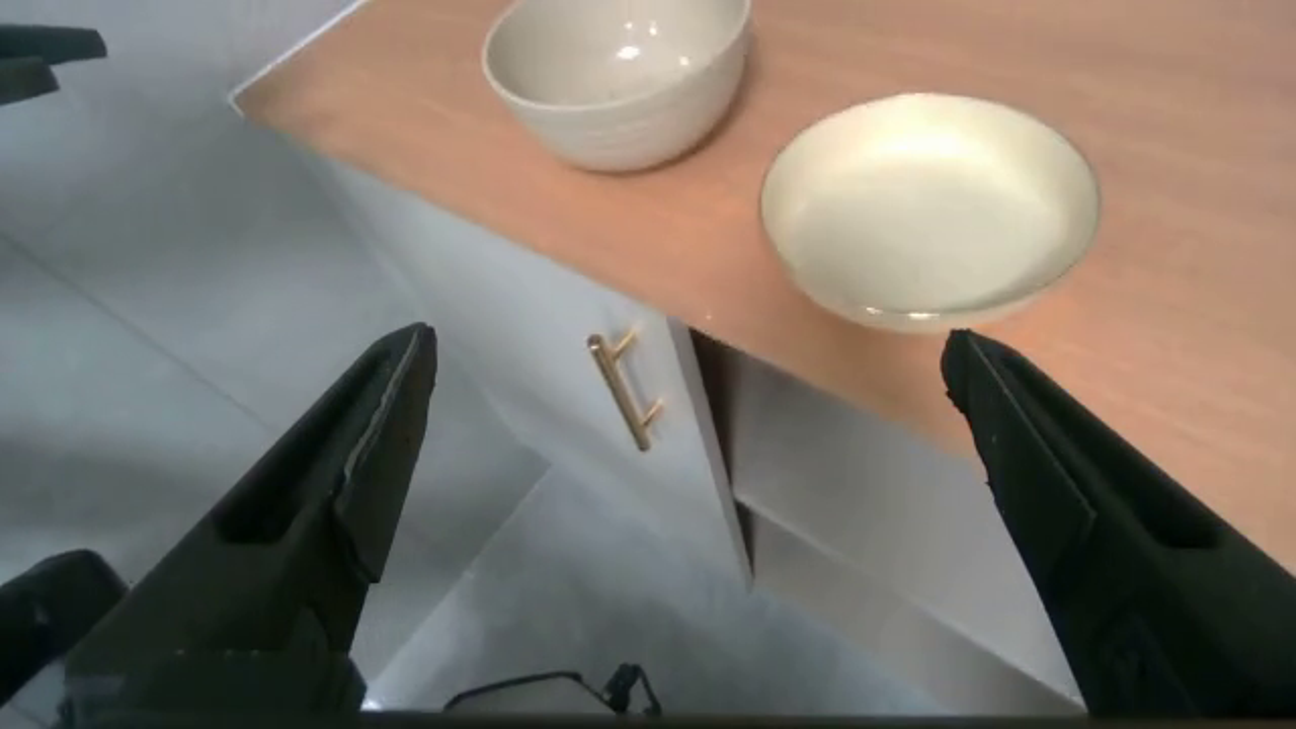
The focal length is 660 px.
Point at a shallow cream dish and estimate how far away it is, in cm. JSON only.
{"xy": [932, 203], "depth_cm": 30.1}
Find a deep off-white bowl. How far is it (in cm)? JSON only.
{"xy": [616, 73], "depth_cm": 39.6}
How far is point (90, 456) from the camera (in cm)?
58.2
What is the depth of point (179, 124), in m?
0.522
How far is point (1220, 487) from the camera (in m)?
0.197
